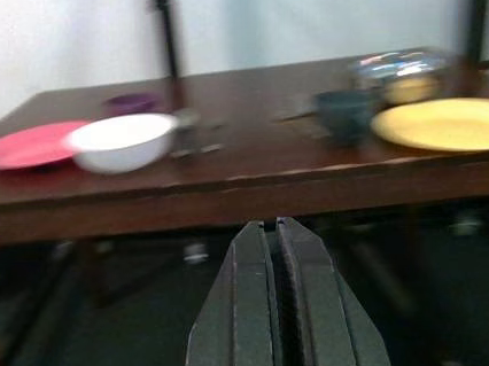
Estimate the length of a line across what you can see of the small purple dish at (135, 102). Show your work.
Real size ≈ 8.9 cm
Opposite edges: (106, 106), (160, 100)
Apparent size = √((160 - 106)² + (106 - 100)²) = 54 px
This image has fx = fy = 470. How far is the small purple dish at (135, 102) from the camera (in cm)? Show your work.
Depth = focal length · real size / apparent size = 470 · 8.9 / 54 = 77.5 cm
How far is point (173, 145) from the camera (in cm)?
68.0
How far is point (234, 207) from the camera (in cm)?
56.8
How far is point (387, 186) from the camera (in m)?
0.554
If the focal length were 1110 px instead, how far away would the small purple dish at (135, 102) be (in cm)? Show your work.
Depth = focal length · real size / apparent size = 1110 · 8.9 / 54 = 182.9 cm
